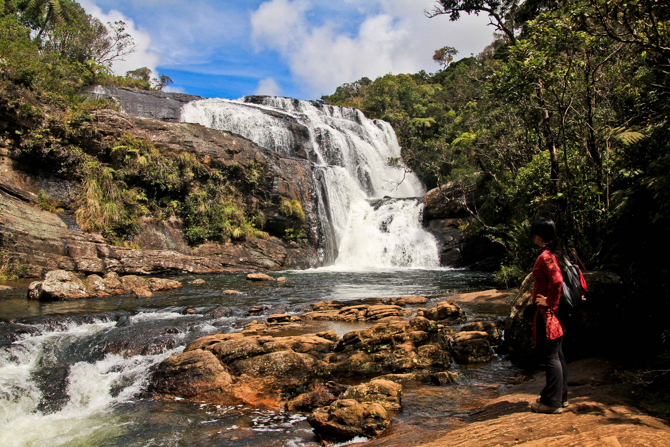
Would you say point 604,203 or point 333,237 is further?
point 333,237

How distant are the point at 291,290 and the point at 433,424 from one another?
29.0ft

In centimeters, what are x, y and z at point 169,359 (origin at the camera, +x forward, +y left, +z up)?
(549, 232, -191)

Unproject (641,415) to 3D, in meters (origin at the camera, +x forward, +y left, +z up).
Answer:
(2.97, -2.33, -1.46)

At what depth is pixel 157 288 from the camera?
11.8m

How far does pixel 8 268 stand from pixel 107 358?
836cm

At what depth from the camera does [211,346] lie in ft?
19.0

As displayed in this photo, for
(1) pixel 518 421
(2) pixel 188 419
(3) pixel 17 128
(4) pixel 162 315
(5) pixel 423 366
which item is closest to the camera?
(1) pixel 518 421

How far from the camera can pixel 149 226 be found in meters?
16.4

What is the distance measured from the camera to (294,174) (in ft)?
68.1

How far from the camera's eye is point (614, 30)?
7344mm

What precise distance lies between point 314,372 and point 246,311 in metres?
4.29

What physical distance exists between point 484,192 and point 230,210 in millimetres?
11622

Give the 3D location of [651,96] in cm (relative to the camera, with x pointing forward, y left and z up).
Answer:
(471, -381, 153)

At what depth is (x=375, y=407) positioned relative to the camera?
12.7 feet

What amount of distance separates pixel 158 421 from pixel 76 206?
13.5 meters

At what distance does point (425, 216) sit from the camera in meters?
20.7

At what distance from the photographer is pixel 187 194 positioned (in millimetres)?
18094

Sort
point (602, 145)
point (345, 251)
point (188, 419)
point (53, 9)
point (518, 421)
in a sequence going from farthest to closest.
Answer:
point (53, 9) → point (345, 251) → point (602, 145) → point (188, 419) → point (518, 421)

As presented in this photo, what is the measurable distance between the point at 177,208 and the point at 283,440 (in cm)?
1559

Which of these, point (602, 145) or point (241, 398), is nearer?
point (241, 398)

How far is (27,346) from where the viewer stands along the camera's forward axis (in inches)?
240

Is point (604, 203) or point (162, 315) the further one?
point (162, 315)
